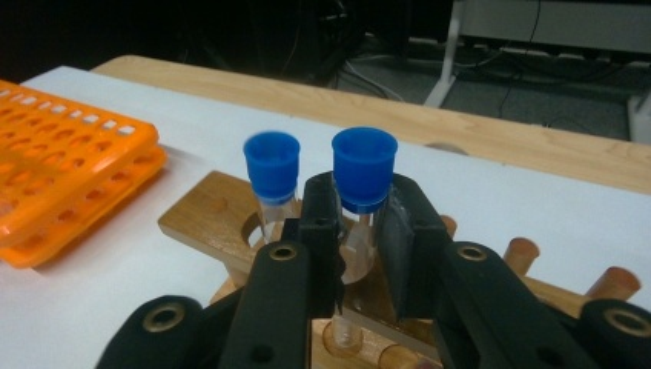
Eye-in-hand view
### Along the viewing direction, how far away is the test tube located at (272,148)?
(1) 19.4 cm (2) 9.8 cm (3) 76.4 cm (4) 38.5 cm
(2) 9.8 cm

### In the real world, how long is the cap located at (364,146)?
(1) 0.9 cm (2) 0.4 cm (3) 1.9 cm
(3) 1.9 cm

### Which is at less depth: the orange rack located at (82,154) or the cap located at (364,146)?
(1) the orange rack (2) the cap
(2) the cap

